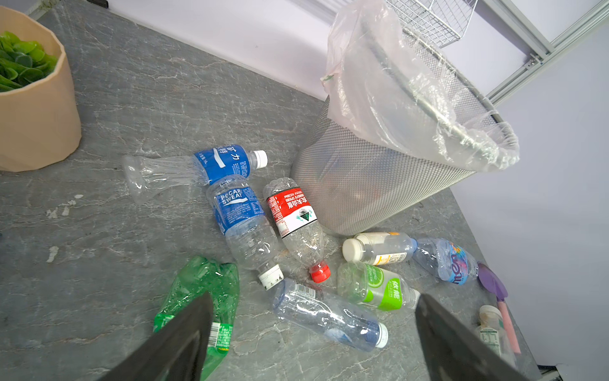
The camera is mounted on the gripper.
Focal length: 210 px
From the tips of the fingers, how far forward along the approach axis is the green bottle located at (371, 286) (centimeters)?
17.8

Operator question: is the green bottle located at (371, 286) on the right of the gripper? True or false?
True.

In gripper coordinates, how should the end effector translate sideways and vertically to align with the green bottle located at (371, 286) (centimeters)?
10.4 to the right, then 19.9 down

